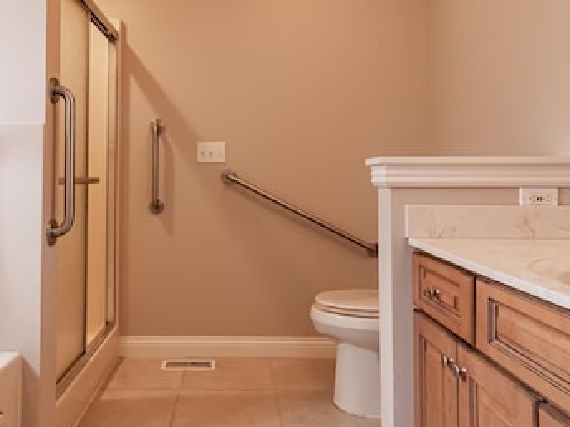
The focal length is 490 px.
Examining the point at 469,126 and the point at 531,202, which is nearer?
the point at 531,202

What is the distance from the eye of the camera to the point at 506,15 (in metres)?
2.00

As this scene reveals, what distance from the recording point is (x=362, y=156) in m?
2.75

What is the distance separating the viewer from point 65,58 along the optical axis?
176 cm

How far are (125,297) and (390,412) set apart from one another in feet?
5.28

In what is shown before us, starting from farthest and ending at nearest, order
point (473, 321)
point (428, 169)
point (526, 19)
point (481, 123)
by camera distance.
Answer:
point (481, 123) → point (526, 19) → point (428, 169) → point (473, 321)

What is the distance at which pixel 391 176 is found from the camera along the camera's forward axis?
4.81ft

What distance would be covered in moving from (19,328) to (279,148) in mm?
1649

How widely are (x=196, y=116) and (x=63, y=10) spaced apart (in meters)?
0.99

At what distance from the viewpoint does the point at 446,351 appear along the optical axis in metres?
1.29

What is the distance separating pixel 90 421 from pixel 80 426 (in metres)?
0.05

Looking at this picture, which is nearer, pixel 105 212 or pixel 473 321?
pixel 473 321

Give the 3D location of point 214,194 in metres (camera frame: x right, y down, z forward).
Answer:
(-0.40, -0.11, 2.66)

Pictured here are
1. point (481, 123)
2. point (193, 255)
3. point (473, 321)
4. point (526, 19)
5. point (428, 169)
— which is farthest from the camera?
point (193, 255)

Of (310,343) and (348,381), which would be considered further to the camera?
(310,343)

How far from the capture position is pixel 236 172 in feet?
8.75

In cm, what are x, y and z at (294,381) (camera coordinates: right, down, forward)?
(3, 79, 245)

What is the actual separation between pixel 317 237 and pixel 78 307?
1.29 metres

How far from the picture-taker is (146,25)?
255cm

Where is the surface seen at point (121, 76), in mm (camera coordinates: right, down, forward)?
(-893, -745, 2521)

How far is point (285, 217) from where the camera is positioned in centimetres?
272

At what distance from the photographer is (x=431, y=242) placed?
4.61 ft

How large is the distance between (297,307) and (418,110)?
127 centimetres
